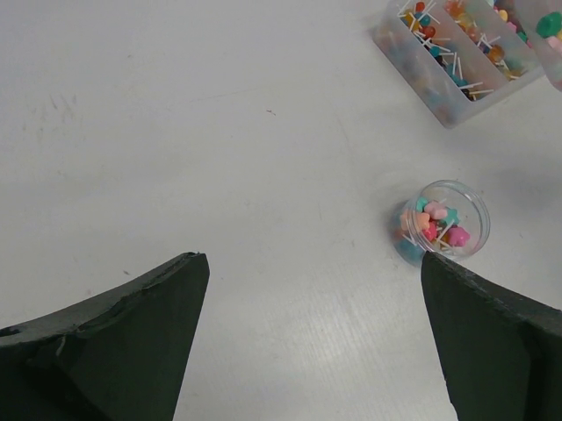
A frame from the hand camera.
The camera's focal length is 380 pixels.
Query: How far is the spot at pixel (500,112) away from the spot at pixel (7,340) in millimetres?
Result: 576
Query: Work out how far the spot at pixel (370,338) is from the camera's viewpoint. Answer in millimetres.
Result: 375
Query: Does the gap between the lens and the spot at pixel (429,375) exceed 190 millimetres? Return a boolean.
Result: true
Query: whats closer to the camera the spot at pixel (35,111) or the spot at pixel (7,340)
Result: spot at pixel (7,340)
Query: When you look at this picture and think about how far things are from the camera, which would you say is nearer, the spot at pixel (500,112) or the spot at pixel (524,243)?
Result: spot at pixel (524,243)
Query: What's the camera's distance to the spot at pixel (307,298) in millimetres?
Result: 384
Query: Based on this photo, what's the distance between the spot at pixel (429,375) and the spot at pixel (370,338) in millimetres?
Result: 71
